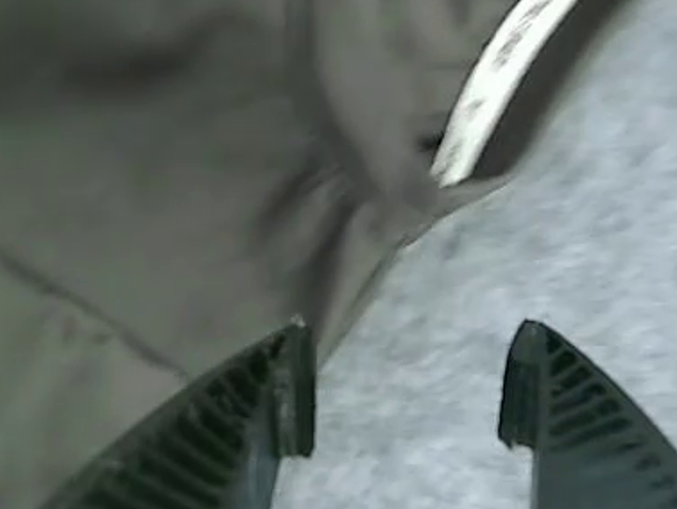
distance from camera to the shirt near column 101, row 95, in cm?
Somewhere near 20 cm.
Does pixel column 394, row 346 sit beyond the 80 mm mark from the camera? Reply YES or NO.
YES
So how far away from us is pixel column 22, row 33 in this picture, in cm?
Looks like 20 cm.
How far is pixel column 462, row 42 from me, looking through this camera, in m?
0.19 m from the camera.
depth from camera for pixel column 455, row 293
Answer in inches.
Roughly 8 in from the viewpoint.
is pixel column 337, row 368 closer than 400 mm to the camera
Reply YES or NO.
YES
